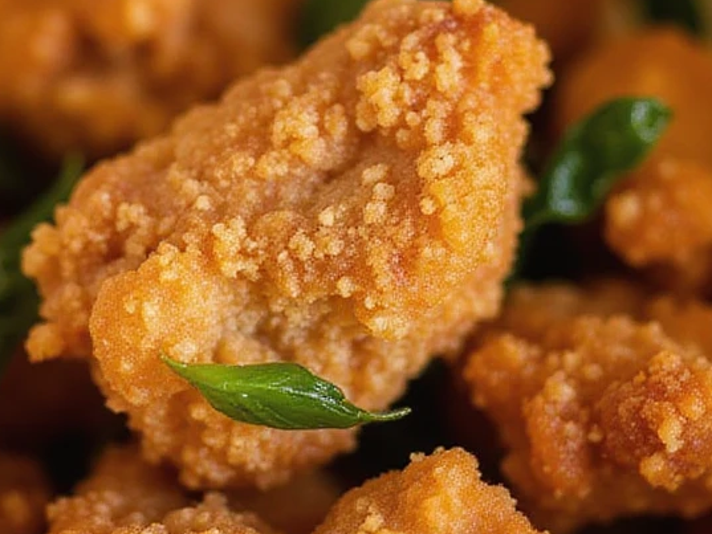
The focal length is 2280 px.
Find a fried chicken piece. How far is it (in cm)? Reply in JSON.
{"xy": [301, 229], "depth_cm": 19.7}
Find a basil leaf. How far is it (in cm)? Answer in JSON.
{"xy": [11, 282], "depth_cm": 22.2}
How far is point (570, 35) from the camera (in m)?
0.259
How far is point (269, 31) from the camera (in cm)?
25.0
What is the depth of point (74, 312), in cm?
20.4
